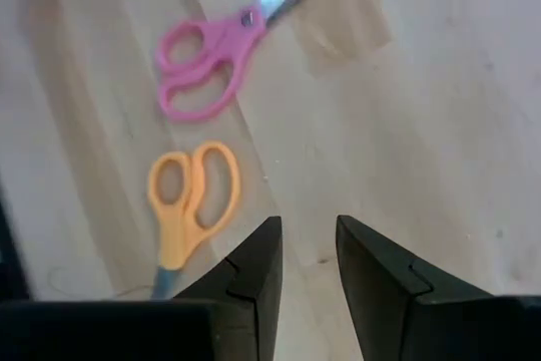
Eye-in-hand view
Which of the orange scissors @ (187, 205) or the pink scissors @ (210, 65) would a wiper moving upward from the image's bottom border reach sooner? The orange scissors.
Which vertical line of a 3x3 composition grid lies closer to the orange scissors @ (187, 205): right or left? Left.
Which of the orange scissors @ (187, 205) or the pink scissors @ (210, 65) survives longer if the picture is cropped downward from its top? The orange scissors.
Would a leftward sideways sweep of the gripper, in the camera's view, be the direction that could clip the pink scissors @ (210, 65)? Yes.
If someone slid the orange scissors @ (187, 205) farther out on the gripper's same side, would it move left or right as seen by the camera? Left.
